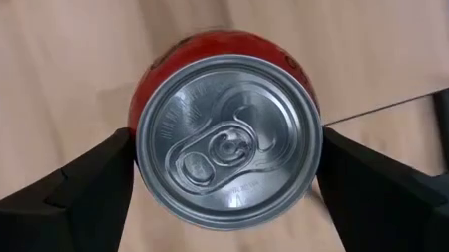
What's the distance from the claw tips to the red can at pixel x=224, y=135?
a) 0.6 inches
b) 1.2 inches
a)

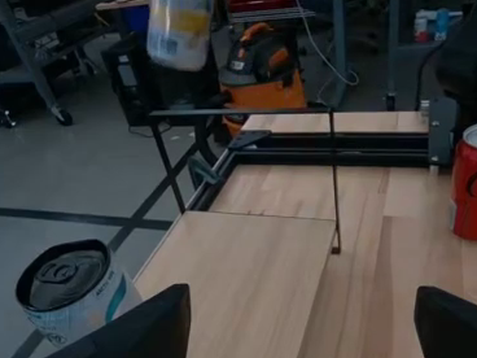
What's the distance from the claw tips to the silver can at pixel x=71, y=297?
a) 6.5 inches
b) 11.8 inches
a)

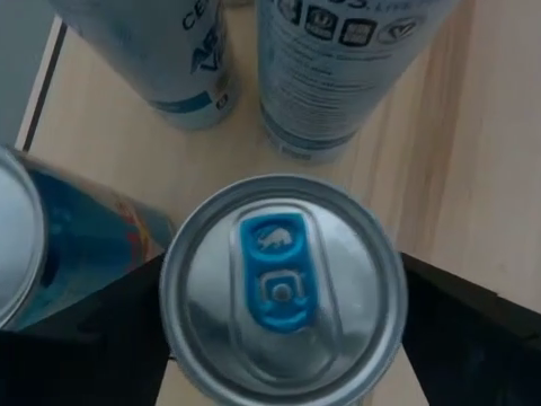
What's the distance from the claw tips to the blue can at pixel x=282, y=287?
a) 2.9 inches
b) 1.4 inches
b)

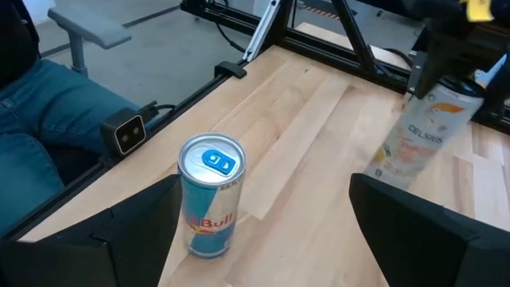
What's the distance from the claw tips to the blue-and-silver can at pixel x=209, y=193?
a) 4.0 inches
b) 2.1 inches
a)

